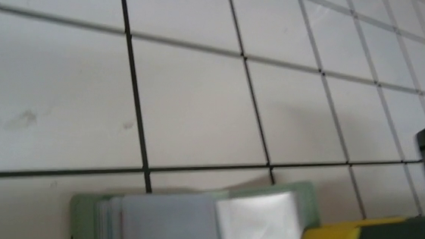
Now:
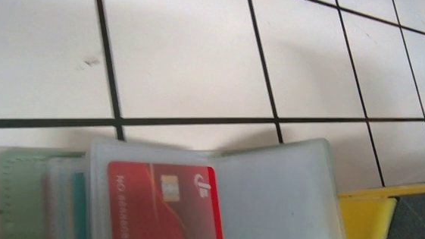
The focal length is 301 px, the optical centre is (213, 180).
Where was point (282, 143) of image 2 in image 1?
[274, 185]
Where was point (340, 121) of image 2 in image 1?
[324, 166]
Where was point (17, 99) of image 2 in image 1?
[77, 155]
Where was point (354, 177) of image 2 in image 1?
[337, 212]
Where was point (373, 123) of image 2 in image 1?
[355, 166]
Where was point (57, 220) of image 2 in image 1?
out of view
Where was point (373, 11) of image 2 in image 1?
[353, 72]
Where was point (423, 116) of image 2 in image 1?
[400, 159]
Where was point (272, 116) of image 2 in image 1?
[265, 163]
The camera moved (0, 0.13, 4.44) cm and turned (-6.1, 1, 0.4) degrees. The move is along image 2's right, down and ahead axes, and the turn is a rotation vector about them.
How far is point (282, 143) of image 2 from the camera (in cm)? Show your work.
Same point in image 1: (274, 185)
Lens distortion: small
Corrected for the turn = (274, 185) rotated by (6.1, -1, -0.4) degrees = (269, 153)
Parallax in x = 269 - 282 = -13 px
Pixels from centre = 269 - 213 = 56 px
Depth = (focal length × move right - pixels from centre × move ahead) / parallax = (301 × 0 - 56 × 4.44) / (-13) = (0 - 248.64) / (-13) = -248.64 / (-13) = 19.1 cm
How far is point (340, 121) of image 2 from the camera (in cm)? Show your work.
Same point in image 1: (324, 166)
Lens distortion: small
Corrected for the turn = (324, 166) rotated by (6.1, -1, -0.4) degrees = (319, 133)
Parallax in x = 319 - 340 = -21 px
Pixels from centre = 319 - 213 = 106 px
Depth = (focal length × move right - pixels from centre × move ahead) / parallax = (301 × 0 - 106 × 4.44) / (-21) = (0 - 470.64) / (-21) = -470.64 / (-21) = 22.4 cm
